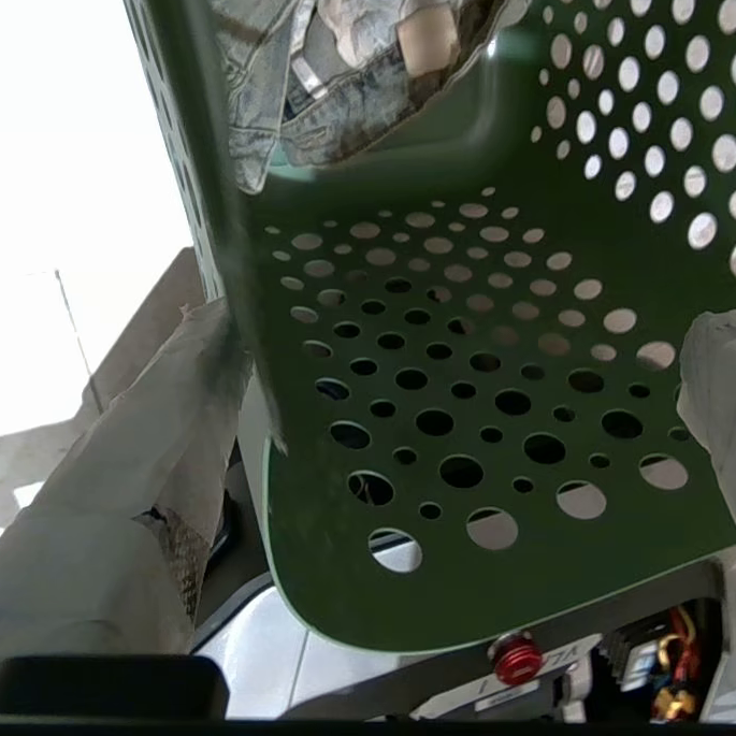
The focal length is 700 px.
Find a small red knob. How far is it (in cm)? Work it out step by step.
Position in the image: (518, 660)
Edges: (494, 670), (540, 647)
Size in pixels = √((540 - 494)² + (670 - 647)²) = 51 px
Physical size ≈ 2.7 cm
Distance from the camera = focal length · physical size / size in pixels = 700 · 2.7 / 51 = 37.1 cm
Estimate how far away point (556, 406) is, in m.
0.254
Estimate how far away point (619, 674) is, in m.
0.550
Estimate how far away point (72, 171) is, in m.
0.440
